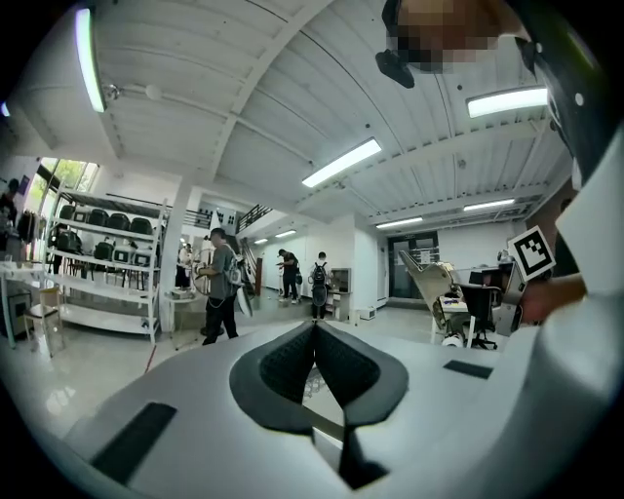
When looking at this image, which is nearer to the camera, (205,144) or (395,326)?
(205,144)

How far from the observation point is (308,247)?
488.6 centimetres

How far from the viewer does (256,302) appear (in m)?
3.580

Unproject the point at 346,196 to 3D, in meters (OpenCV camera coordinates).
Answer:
(0.763, -1.185, 3.176)

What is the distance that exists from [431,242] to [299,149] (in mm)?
5073

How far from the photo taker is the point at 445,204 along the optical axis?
276.8 cm

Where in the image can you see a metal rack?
(110,262)

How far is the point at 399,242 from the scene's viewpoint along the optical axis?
5128 millimetres

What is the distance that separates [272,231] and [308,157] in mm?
3884

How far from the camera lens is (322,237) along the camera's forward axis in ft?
14.882

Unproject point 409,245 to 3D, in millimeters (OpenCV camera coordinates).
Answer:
(3541, -133, 4867)

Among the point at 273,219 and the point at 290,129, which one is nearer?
the point at 290,129

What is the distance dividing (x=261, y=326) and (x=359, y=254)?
9.549ft

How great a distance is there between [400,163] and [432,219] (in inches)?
108.18

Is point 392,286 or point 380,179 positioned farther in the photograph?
point 392,286

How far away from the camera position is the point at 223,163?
211.3 centimetres

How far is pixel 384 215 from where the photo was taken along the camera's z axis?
3881 millimetres

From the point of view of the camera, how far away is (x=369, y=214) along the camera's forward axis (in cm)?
410.2
